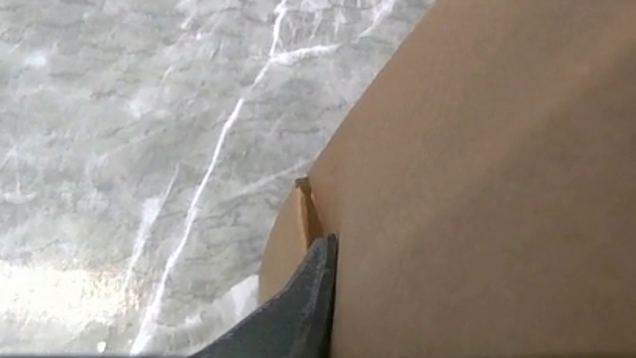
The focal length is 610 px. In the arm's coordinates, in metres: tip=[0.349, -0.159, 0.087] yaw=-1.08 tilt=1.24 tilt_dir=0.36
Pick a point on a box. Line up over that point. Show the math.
Box: pixel (608, 159)
Going straight down, the gripper lands at: (348, 258)
Offset right in the image: about -0.001 m
Offset up in the image: about -0.008 m, after correcting for the viewing angle (in raw pixels, the point is above the landing spot)
Image right, in the arm's axes = (cos(yaw), sin(yaw)) = (cos(-1.08), sin(-1.08)) = (0.471, -0.882)
Image up, in the arm's axes = (-sin(yaw), cos(yaw)) = (0.882, 0.471)
Move = offset right * image right + offset up * image up = -0.001 * (0.471, -0.882) + (-0.008) * (0.882, 0.471) = (-0.008, -0.003) m
Target = tip + move = (0.349, -0.159) + (-0.008, -0.003) = (0.341, -0.162) m
Distance to move = sqrt((-0.008)^2 + (-0.003)^2) = 0.009 m
Lined up before the move (within 0.02 m)? 0.009 < 0.02, so yes
